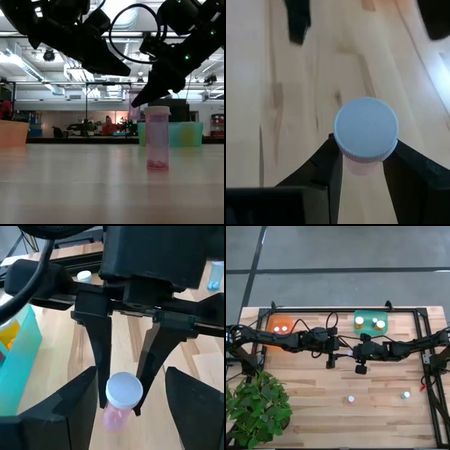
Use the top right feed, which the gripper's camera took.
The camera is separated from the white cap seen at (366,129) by 7.9 centimeters.
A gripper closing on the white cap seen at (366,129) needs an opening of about 2.5 centimeters.
